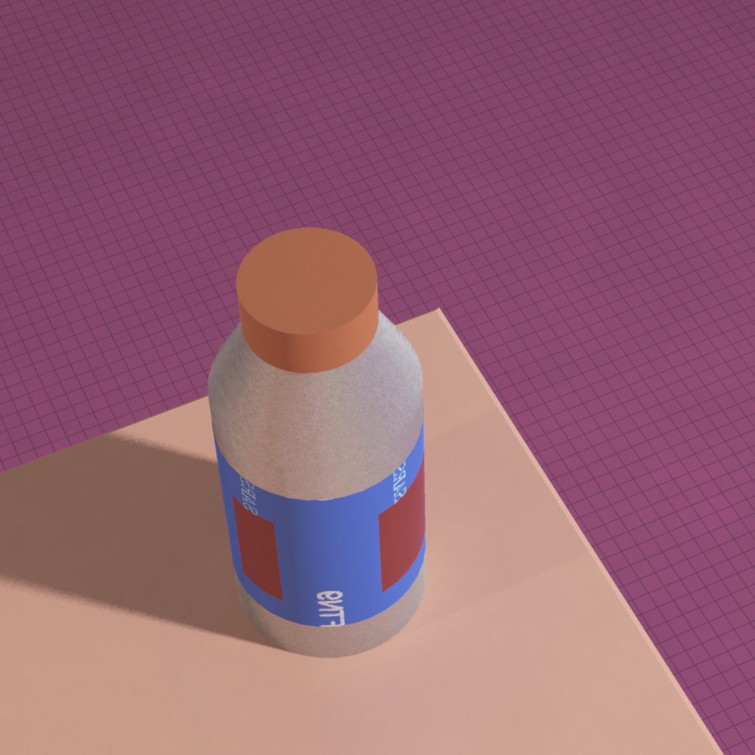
### So how far away from us is the bottle seen at (320, 448) in this picture?
~17.9 inches

### I need to know: is point (25, 423) nearer the camera than point (451, 673) is? Yes or no?
no

### Say whether point (478, 485) is located less than 32 inches from the camera that shot this. Yes or no?
yes

